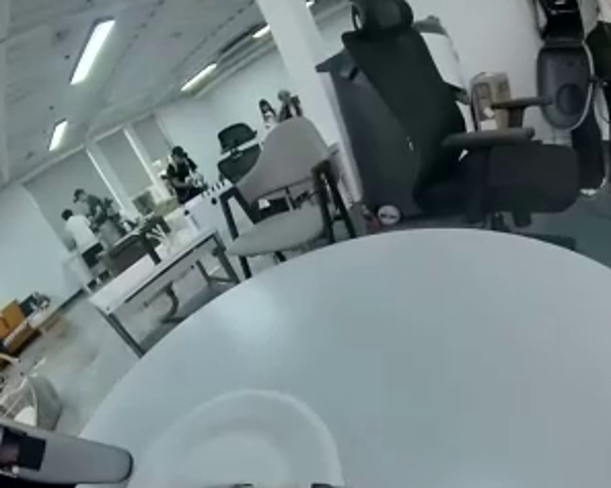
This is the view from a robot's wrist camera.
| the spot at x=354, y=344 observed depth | 218 mm |
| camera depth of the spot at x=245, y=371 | 239 mm |
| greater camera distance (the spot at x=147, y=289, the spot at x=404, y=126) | the spot at x=147, y=289 |
